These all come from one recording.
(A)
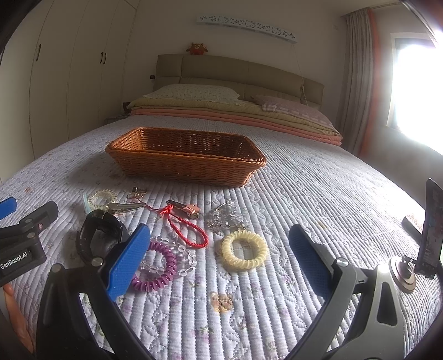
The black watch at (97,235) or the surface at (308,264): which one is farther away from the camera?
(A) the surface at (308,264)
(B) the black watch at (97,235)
(B)
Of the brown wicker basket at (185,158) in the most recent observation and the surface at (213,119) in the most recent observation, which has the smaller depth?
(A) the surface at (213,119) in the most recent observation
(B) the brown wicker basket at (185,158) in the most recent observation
(B)
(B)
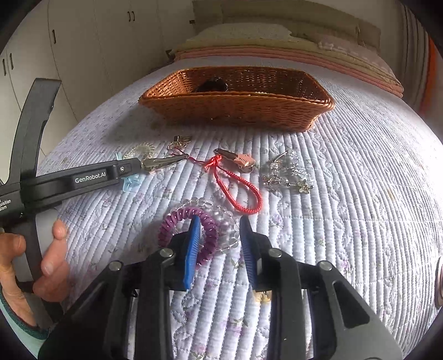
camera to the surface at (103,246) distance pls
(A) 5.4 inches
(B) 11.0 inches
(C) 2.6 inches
(A)
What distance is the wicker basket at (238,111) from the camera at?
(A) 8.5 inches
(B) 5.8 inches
(A)
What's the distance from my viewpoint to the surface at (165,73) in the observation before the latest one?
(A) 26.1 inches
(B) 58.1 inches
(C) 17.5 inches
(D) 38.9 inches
(B)
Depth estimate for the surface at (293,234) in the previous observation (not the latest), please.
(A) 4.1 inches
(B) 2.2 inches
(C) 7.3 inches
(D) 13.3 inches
(A)
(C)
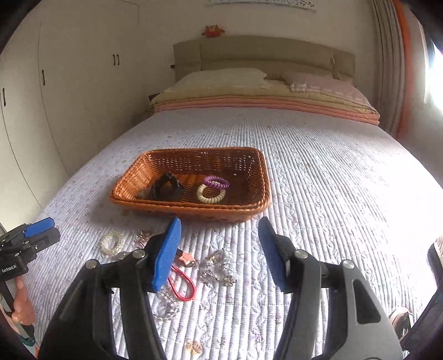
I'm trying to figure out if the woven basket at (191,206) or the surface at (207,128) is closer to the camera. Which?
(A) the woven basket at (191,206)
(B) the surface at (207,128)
(A)
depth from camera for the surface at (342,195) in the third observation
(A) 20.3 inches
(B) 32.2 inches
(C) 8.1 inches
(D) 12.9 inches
(D)
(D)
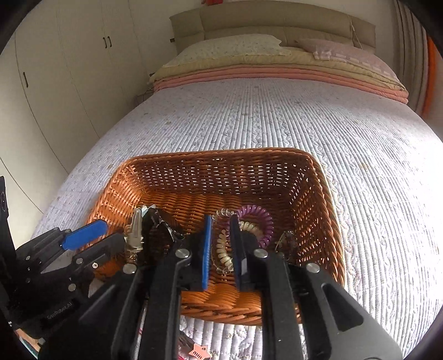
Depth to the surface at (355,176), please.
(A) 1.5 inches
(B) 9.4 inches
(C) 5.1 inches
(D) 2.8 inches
(B)
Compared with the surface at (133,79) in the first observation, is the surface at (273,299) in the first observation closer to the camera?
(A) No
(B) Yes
(B)
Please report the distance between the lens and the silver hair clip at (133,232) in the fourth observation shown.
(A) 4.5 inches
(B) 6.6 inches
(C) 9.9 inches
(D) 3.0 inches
(B)
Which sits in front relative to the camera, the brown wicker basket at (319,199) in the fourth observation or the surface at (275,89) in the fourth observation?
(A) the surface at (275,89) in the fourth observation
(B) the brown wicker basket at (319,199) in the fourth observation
(B)
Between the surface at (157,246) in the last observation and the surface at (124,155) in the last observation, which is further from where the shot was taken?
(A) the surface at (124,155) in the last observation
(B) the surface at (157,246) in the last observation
(A)
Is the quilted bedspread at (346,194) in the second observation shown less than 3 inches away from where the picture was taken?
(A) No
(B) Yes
(A)
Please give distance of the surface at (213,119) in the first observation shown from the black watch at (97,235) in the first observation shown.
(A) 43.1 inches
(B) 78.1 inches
(A)
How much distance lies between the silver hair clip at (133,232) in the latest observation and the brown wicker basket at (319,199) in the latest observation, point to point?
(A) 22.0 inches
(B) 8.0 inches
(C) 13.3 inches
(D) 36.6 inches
(B)
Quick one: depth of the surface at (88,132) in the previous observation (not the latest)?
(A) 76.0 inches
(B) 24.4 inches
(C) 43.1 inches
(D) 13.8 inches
(C)
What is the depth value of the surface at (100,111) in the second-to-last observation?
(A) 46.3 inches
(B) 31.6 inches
(A)
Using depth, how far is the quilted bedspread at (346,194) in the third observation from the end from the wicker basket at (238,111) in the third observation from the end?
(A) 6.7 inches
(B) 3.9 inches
(A)
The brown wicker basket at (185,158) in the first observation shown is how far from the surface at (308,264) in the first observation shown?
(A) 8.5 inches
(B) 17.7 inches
(A)
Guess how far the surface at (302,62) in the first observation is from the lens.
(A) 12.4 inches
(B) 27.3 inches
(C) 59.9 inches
(C)
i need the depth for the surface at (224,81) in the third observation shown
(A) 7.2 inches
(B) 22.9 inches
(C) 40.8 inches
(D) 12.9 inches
(C)
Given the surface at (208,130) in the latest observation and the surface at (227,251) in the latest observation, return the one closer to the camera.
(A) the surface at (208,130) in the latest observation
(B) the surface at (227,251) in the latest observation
(B)
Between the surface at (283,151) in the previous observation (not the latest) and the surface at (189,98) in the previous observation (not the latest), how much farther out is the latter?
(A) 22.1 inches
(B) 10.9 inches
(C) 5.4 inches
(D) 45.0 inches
(A)
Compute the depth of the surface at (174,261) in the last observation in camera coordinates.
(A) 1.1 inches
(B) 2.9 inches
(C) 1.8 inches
(B)
